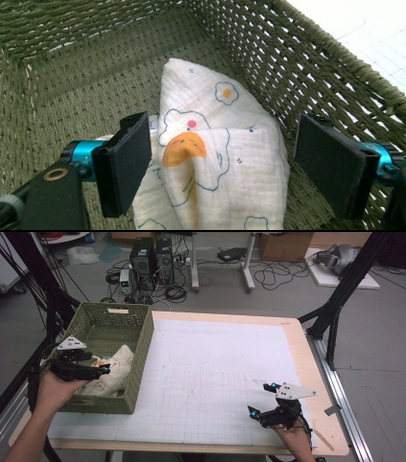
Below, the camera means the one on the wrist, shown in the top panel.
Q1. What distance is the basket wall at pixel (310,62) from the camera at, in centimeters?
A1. 15.3 cm

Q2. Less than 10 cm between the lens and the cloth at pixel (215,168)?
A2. No

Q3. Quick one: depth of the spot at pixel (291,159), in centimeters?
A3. 21.1 cm

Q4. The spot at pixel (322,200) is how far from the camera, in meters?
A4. 0.194 m

